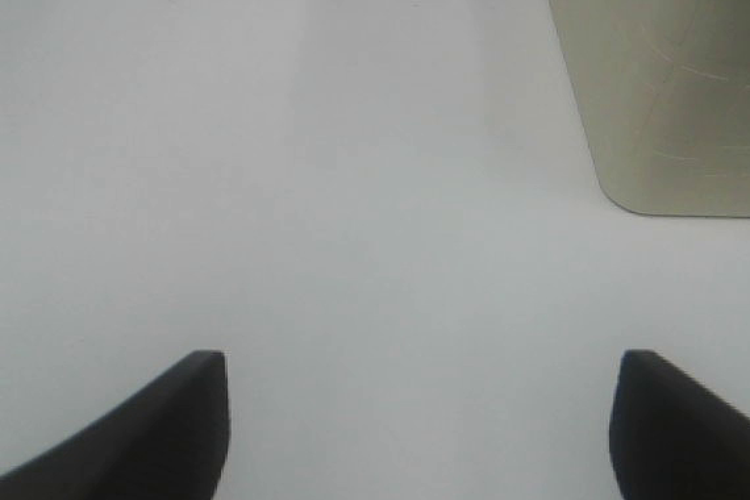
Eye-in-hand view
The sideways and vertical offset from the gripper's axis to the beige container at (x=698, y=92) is 163 mm right and 10 mm up.
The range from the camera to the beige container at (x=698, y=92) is 377 mm.
